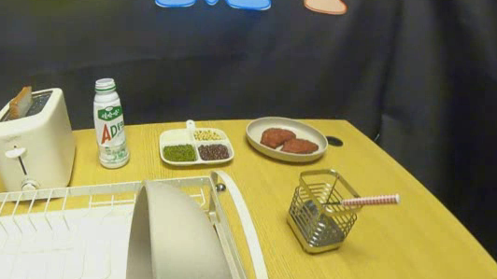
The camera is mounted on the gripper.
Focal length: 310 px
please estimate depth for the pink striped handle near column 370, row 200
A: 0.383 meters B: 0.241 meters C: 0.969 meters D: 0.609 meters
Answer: A: 0.383 meters
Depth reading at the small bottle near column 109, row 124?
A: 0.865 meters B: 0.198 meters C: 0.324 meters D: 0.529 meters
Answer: D: 0.529 meters
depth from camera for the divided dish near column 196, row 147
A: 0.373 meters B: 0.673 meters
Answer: B: 0.673 meters
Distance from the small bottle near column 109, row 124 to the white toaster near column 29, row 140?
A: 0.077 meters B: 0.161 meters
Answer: B: 0.161 meters
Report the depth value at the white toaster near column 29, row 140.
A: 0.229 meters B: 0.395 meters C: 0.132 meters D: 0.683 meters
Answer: B: 0.395 meters
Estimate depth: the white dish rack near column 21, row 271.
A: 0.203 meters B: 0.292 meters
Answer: B: 0.292 meters
